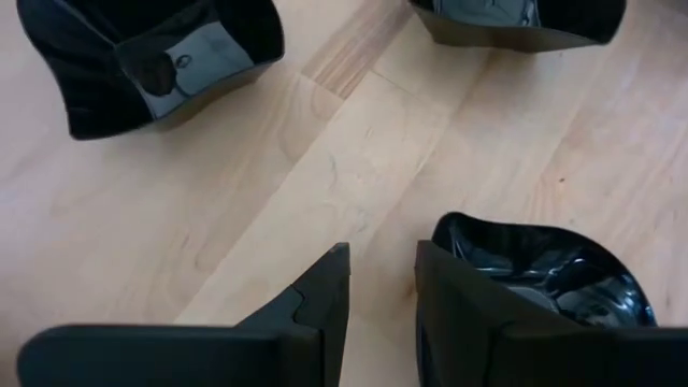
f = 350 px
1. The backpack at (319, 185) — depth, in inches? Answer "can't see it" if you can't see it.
can't see it
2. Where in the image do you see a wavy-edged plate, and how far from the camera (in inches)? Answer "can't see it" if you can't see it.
(539, 269), 5.1in
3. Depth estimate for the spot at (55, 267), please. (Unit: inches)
5.8in
